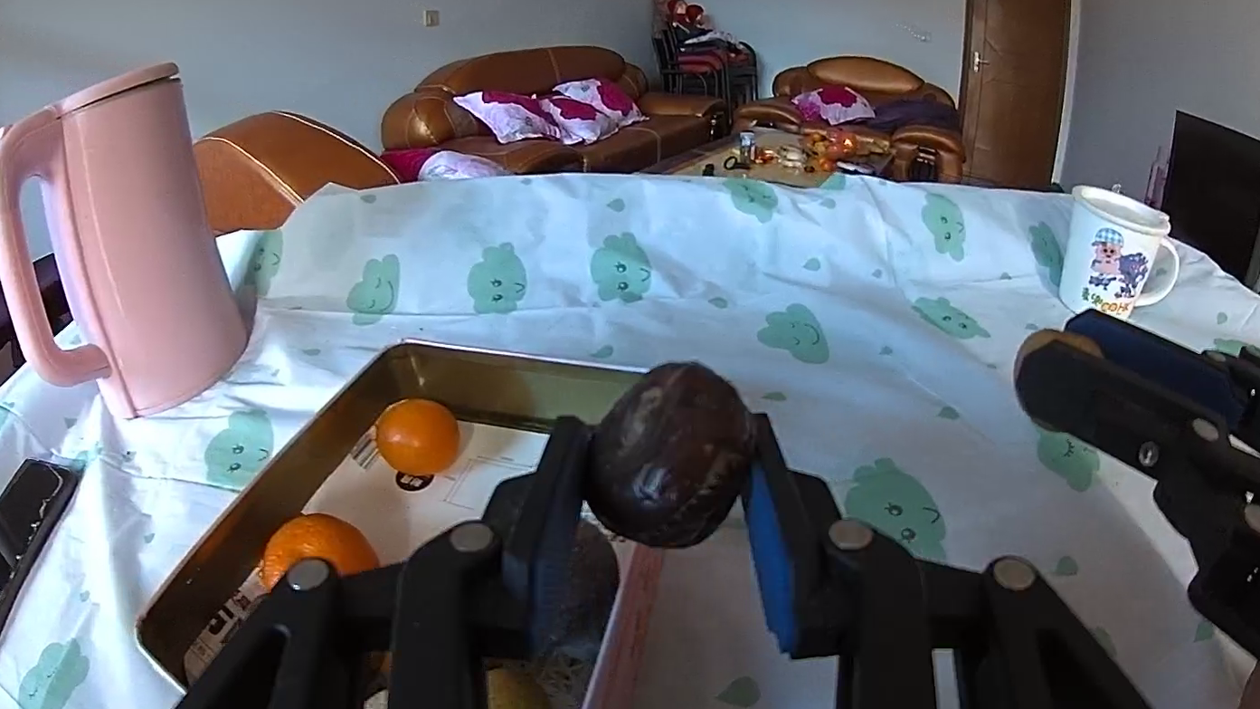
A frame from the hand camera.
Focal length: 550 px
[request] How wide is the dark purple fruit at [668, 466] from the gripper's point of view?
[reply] Approx. 3.0 centimetres
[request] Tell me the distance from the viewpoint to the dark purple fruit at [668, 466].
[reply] Approx. 9.5 centimetres
